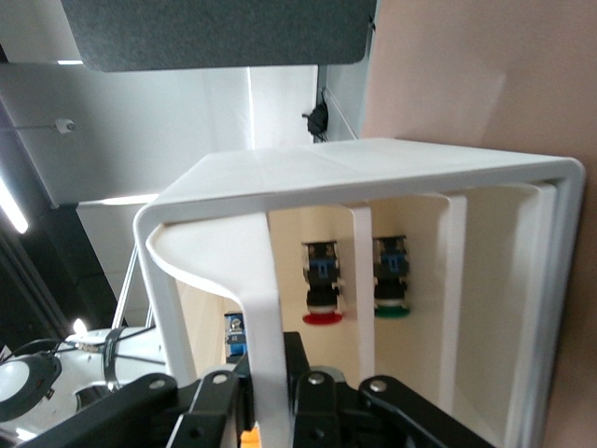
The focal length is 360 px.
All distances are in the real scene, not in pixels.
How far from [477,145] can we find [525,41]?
9.9 centimetres

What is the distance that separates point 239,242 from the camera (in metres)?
0.174

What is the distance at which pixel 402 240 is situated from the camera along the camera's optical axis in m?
0.343

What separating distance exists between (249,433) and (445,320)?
18.1 centimetres

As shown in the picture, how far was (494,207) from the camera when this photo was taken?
297 mm

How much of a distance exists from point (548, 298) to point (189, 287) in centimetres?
26.4

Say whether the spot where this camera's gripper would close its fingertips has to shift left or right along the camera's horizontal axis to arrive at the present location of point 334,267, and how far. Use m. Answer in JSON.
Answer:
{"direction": "right", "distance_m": 0.041}

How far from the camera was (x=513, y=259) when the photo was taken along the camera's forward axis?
289 millimetres

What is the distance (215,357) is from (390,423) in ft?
0.767

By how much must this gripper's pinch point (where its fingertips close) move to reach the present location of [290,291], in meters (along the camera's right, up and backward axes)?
(-0.001, -0.001, -0.197)

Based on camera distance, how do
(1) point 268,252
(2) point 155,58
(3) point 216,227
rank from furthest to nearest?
(2) point 155,58 → (3) point 216,227 → (1) point 268,252

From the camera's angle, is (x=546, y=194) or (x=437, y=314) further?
(x=437, y=314)

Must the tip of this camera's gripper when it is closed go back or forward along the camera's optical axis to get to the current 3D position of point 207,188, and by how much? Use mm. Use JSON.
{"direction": "forward", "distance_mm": 80}

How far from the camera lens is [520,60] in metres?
0.296

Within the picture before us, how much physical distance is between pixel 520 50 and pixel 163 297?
0.333 m

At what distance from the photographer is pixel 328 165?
0.981ft

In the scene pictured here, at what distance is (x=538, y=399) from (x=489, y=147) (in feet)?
0.740

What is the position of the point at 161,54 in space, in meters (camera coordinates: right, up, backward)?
(-0.941, 1.167, -2.417)

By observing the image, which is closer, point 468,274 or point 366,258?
point 366,258

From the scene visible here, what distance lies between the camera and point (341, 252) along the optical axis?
309mm

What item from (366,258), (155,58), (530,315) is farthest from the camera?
(155,58)

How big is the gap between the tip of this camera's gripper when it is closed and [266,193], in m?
0.098

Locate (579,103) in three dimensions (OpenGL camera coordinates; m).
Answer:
(0.193, 0.087, -0.249)

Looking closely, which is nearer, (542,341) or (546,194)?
(546,194)

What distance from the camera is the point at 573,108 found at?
0.254 m

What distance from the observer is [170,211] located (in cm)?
20.7

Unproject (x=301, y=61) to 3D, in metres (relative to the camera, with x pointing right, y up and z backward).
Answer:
(0.002, 1.227, -2.650)
